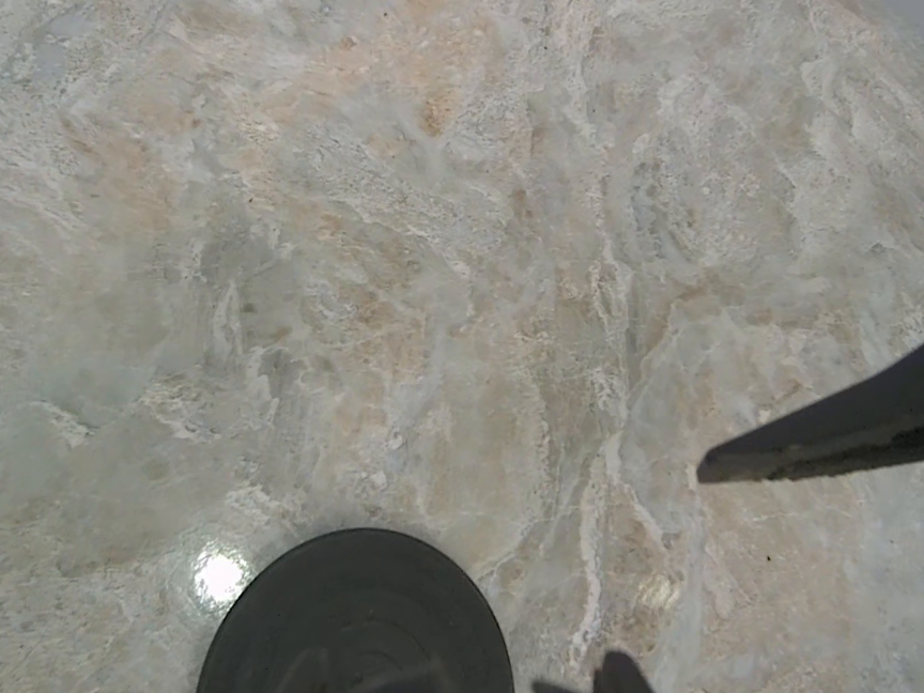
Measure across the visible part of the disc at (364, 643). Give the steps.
Actual size ≈ 10.4 cm
Edge pixels: (198, 682), (492, 614)
Apparent size = √((492 − 198)² + (682 − 614)²) = 302 px
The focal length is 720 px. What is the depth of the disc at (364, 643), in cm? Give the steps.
Depth = focal length × actual size / apparent size = 720 × 10.4 / 302 = 24.8 cm
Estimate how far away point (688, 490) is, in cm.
32.1
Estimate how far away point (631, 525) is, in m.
0.308
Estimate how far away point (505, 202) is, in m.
0.362
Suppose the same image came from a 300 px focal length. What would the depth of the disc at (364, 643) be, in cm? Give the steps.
Depth = focal length × actual size / apparent size = 300 × 10.4 / 302 = 10.3 cm
